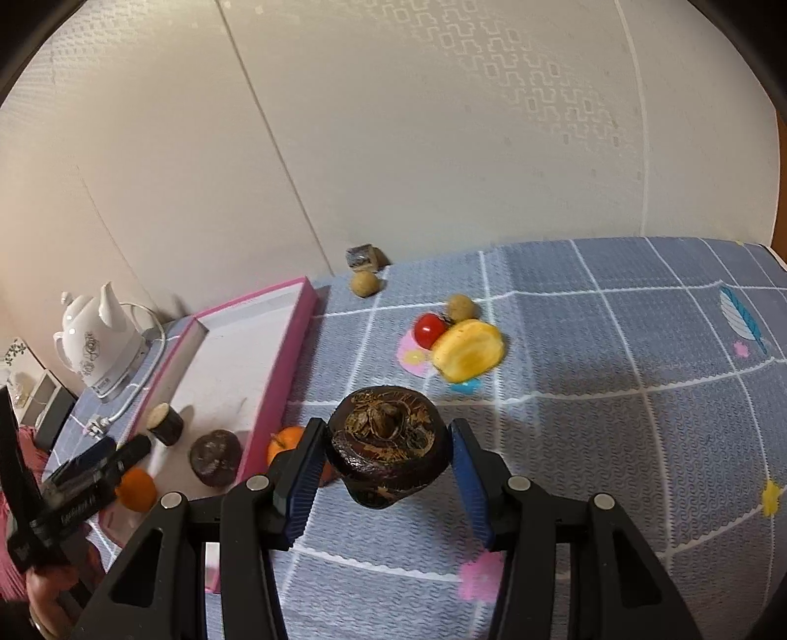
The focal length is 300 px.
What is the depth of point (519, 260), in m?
0.272
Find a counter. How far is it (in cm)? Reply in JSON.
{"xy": [615, 394], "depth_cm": 14.9}
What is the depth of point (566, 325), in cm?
20.2
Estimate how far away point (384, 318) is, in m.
0.271
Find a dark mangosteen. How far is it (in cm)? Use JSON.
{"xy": [389, 443], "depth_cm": 10.2}
